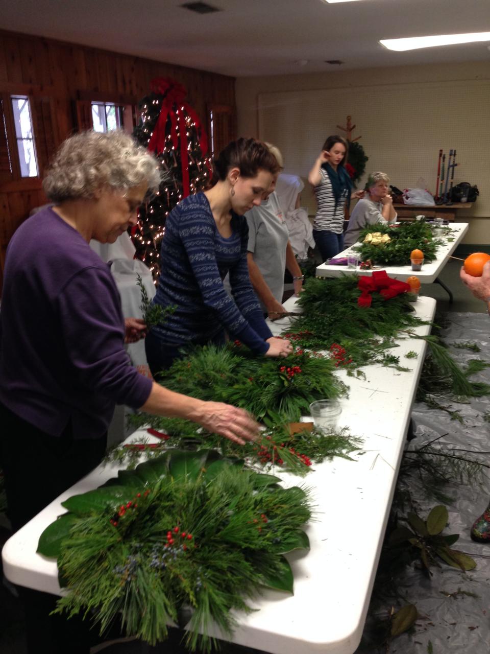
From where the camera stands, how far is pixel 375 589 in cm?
206

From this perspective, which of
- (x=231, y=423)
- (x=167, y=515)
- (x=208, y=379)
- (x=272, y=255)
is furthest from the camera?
(x=272, y=255)

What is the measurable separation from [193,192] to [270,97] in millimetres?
4820

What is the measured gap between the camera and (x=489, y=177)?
8.01 meters

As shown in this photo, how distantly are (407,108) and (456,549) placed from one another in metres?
7.34

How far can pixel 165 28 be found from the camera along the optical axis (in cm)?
477

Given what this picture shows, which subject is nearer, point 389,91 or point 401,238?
point 401,238

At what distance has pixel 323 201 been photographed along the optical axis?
4.96 meters

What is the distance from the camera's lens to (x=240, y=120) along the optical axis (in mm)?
8938

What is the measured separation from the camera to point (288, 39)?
5.46 m

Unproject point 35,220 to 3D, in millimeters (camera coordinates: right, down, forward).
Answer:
(-462, -234, 1235)

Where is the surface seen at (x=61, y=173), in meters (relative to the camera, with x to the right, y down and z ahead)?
(-0.41, -0.34, 1.24)

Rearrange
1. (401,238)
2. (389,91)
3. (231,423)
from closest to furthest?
(231,423), (401,238), (389,91)

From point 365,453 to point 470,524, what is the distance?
1.29 meters

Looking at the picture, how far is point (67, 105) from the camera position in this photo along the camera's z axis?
5250 mm

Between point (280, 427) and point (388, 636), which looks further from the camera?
point (388, 636)

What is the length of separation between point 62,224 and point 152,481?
59 centimetres

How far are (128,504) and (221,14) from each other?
166 inches

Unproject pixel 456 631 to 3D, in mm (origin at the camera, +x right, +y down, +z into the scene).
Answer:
(700, 1009, 1853)

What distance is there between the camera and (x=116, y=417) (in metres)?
2.74

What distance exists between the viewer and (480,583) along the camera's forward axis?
6.78 ft

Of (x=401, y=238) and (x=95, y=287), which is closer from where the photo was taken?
(x=95, y=287)

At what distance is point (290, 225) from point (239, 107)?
2.82 m
